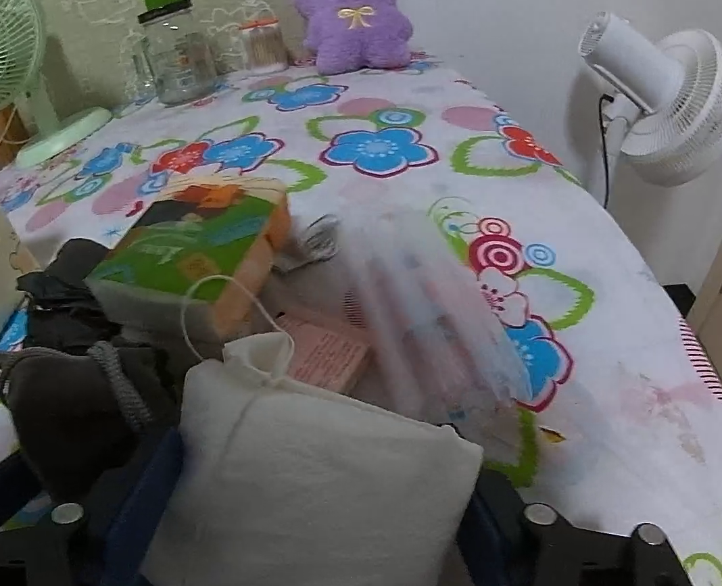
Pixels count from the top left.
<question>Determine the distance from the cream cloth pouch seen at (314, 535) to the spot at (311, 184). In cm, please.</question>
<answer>21.3</answer>
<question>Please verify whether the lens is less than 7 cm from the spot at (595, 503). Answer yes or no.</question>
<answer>No.</answer>
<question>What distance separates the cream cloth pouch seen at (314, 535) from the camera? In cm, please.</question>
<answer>7.8</answer>
